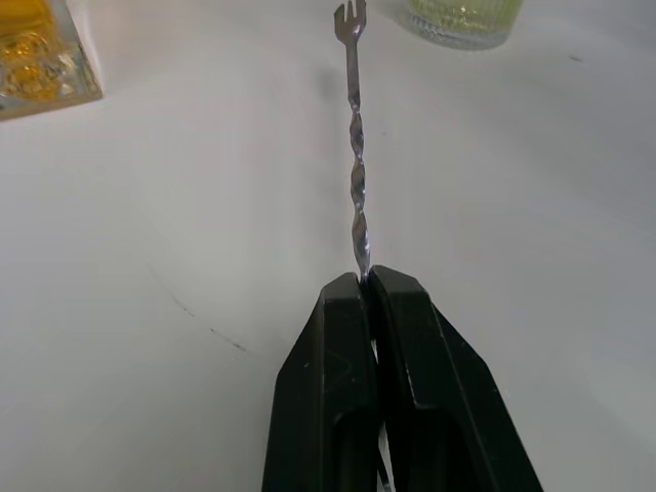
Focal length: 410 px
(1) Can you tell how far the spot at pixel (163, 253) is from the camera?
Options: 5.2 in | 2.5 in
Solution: 5.2 in
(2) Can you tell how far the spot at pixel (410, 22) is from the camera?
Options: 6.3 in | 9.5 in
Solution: 9.5 in
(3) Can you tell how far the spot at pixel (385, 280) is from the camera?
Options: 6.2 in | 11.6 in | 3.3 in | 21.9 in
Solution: 3.3 in
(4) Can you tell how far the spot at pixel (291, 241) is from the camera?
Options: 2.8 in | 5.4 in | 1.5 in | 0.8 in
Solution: 5.4 in
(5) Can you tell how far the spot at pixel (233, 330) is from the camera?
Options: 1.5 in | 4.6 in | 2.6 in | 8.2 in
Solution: 4.6 in
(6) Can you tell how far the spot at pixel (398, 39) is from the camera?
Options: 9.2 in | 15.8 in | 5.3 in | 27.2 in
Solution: 9.2 in
